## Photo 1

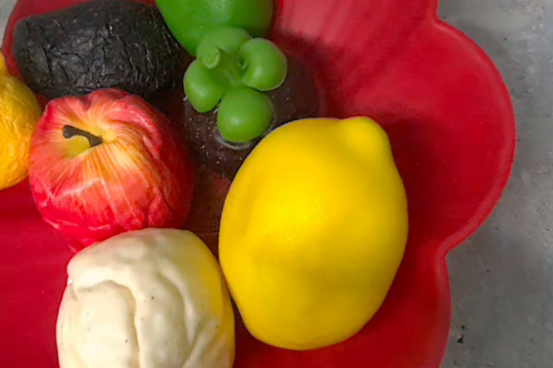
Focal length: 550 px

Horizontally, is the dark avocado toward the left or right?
Left.
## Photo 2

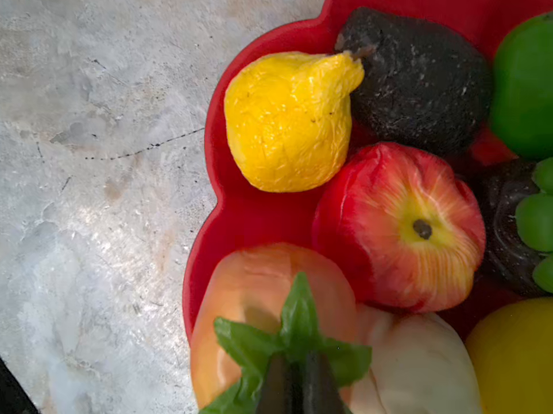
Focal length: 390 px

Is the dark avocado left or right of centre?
Right.
